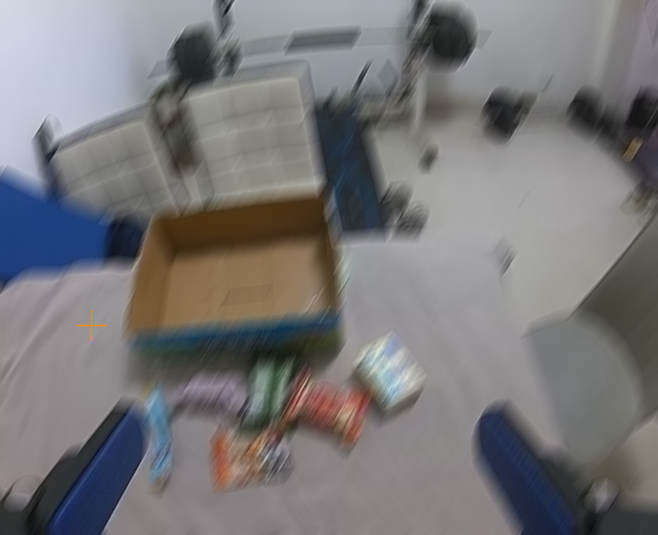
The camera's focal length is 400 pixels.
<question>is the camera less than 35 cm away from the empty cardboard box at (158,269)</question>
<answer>No</answer>
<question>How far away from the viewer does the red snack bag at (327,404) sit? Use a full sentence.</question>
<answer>In this image, the depth of the red snack bag at (327,404) is roughly 56 cm.</answer>
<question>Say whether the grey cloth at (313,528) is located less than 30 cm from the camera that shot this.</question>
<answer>No</answer>
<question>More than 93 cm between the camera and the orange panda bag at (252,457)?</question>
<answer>No</answer>
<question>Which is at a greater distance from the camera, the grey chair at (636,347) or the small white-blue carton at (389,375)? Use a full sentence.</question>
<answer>Between the grey chair at (636,347) and the small white-blue carton at (389,375), the greater distance from the camera belongs to the grey chair.</answer>
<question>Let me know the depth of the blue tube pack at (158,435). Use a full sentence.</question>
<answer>The camera is separated from the blue tube pack at (158,435) by 53 cm.</answer>
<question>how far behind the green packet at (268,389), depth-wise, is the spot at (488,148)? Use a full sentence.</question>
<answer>The spot at (488,148) is more remote from the camera than the green packet at (268,389) by 155 cm.</answer>
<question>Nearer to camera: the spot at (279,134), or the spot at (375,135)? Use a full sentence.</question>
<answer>In the comparison between the spot at (279,134) and the spot at (375,135), the closer to the camera is the spot at (279,134).</answer>
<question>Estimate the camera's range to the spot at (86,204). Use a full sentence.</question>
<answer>Looking through the camera, the spot at (86,204) is about 113 cm away.</answer>
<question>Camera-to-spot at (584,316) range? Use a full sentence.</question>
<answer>In this image, the depth of the spot at (584,316) is roughly 94 cm.</answer>
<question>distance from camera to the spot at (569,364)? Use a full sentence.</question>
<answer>The distance from the camera to the spot at (569,364) is 85 cm.</answer>
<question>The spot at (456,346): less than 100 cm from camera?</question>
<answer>Yes</answer>
